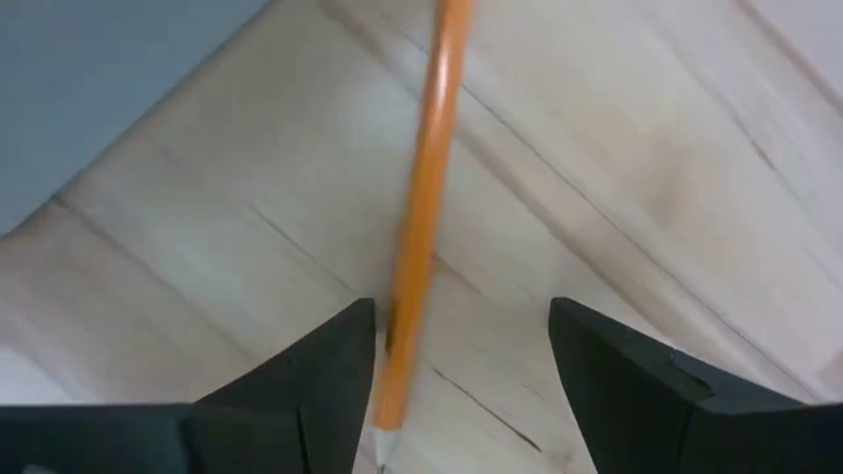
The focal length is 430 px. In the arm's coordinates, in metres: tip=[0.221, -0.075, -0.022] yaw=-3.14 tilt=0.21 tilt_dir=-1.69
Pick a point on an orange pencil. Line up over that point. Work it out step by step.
Orange pencil: pixel (414, 270)
Where the gripper would land: (464, 312)
Gap right in the image ≈ -0.013 m
Gap up in the image ≈ 0.012 m
Image right, in the arm's axes = (cos(yaw), sin(yaw)) = (cos(-3.14), sin(-3.14)) = (-1.000, -0.002)
Image up, in the arm's axes = (-sin(yaw), cos(yaw)) = (0.002, -1.000)
Move = gap right × image right + gap up × image up = -0.013 × (-1.000, -0.002) + 0.012 × (0.002, -1.000) = (0.013, -0.012) m
Goal = tip + move = (0.221, -0.075) + (0.013, -0.012) = (0.234, -0.087) m
Distance to move = √(0.013² + (-0.012)²) = 0.018 m
Lined up before the move (within 0.02 m)? 0.018 < 0.02, so yes
